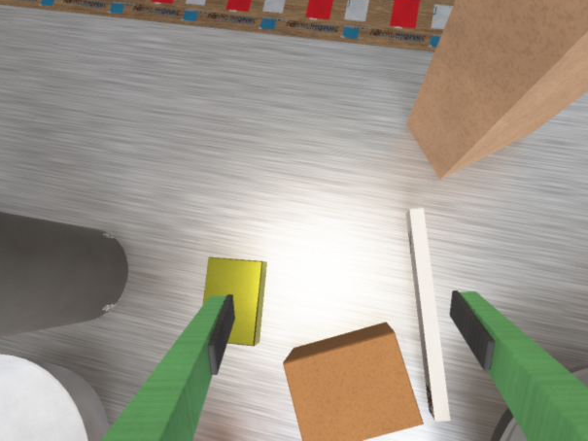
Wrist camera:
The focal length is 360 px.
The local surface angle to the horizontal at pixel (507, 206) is 0°.
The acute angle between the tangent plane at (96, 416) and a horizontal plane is 68°.
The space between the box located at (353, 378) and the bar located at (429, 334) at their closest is 11 millimeters.
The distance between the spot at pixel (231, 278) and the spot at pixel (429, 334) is 128 millimeters.
